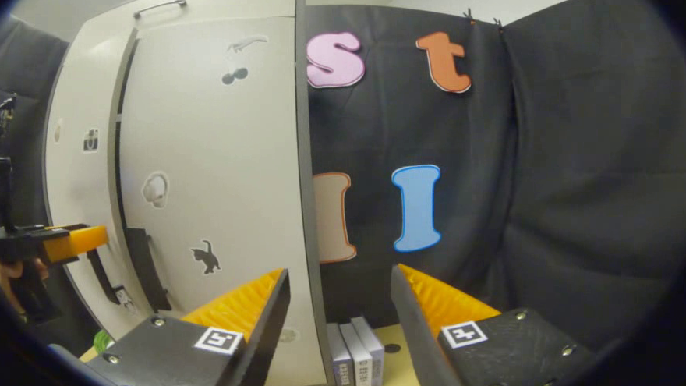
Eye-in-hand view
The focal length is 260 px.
**Question:** what is distance of the spot at [450, 111] to the camera
Give it in m. Leave out the unit.
**Answer:** 0.69

**Question:** The spot at [337, 62] — depth (m)? Leave out the unit.
**Answer:** 0.65

**Question:** Which is closer to where the photo was taken from, the spot at [164, 269] or the spot at [423, 120]?
**Answer:** spot at [164, 269]

